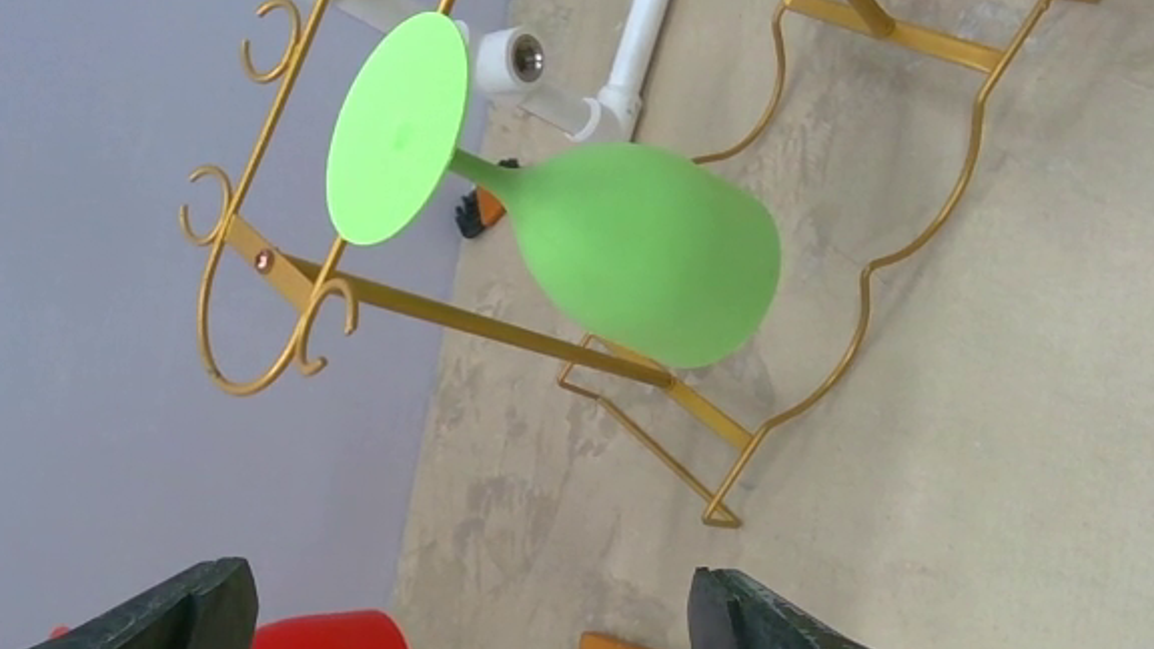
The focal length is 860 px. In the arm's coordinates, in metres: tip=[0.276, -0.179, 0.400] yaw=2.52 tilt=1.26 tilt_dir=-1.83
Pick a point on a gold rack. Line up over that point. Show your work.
Gold rack: pixel (309, 281)
Where the gripper would land: (1082, 631)
Offset right in the picture ≈ -0.145 m
Offset up in the picture ≈ 0.118 m
Picture right, in the arm's axes = (cos(yaw), sin(yaw)) = (cos(2.52), sin(2.52)) = (-0.813, 0.582)
Picture up, in the arm's axes = (-sin(yaw), cos(yaw)) = (-0.582, -0.813)
Move = offset right × picture right + offset up × picture up = -0.145 × (-0.813, 0.582) + 0.118 × (-0.582, -0.813) = (0.049, -0.180) m
New position = tip + move = (0.276, -0.179) + (0.049, -0.180) = (0.325, -0.359) m
Distance to move = √(0.049² + (-0.180)²) = 0.187 m
Lined up to begin with (within 0.02 m)? 0.187 ≥ 0.02, so no
